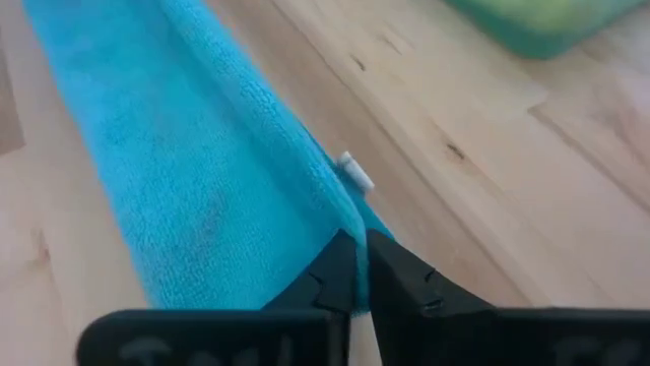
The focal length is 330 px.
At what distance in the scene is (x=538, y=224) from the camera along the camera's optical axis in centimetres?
15.2

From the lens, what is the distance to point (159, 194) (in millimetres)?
153

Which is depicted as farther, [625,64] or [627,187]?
[625,64]

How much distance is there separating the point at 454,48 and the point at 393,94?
56 mm

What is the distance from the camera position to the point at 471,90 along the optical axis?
0.19m

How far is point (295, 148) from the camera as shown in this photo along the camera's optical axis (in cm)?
13.8

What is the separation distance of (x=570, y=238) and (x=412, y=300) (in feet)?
0.42

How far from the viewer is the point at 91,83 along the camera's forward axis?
0.18 metres

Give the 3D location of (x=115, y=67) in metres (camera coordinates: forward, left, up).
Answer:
(0.189, 0.122, 0.068)

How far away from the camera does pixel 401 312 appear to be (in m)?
0.07

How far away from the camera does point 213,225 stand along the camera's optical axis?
0.14 m

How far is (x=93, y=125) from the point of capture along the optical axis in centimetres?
17.3

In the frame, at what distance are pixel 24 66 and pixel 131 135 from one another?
0.324 feet

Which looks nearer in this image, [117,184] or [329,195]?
[329,195]

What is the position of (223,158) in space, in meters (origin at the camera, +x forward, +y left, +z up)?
(0.159, 0.049, 0.013)

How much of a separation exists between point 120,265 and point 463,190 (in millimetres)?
161

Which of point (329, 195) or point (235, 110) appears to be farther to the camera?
point (235, 110)

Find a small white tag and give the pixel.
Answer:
[355, 173]
